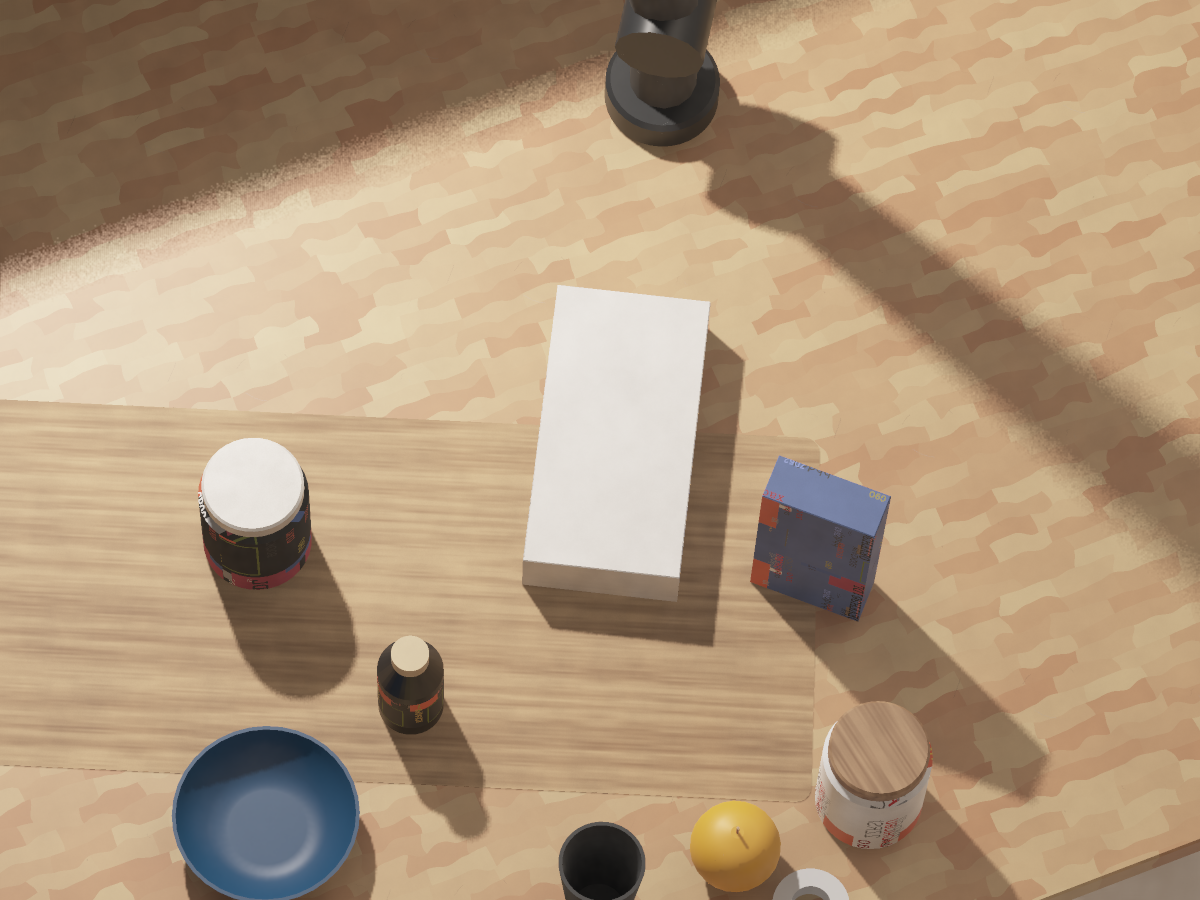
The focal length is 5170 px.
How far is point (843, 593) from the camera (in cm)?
415.9
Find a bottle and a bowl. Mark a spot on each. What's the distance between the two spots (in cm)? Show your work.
Bottle: at (410, 685), depth ≈ 407.2 cm
Bowl: at (265, 814), depth ≈ 411.5 cm
Difference in the image plane ≈ 15.7 cm
Depth difference = 411.5 − 407.2 = 4.3 cm
Total distance = √(difference in the image plane² + depth difference²) = √(15.7² + 4.3²) = 16.3 cm
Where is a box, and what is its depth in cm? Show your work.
Pixel: (616, 443)
Edge pixels: (598, 592), (632, 293)
Apparent size = √((632 − 598)² + (592 − 293)²) = 301 px
True size ≈ 25.5 cm
Distance from the camera = focal length × true size / apparent size = 5170 × 25.5 / 301 = 438.0 cm
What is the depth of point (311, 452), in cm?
424.7
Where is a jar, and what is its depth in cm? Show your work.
Pixel: (873, 775)
Edge pixels: (821, 762), (926, 787)
Apparent size = √((926 − 821)² + (787 − 762)²) = 108 px
True size ≈ 8.4 cm
Distance from the camera = focal length × true size / apparent size = 5170 × 8.4 / 108 = 402.1 cm
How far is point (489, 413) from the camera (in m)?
4.267
